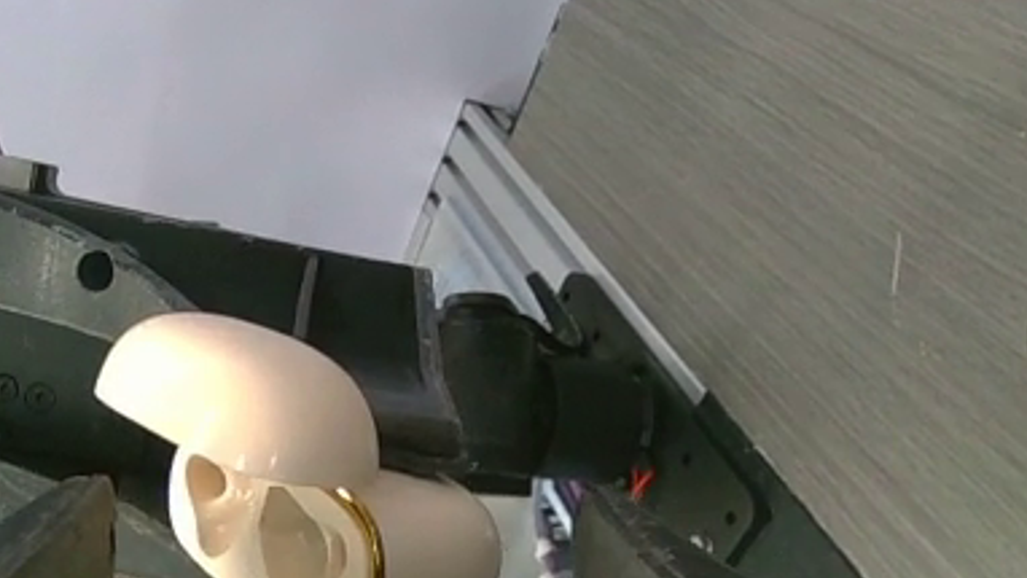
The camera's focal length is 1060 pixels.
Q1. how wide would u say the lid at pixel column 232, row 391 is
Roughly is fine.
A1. 2 centimeters

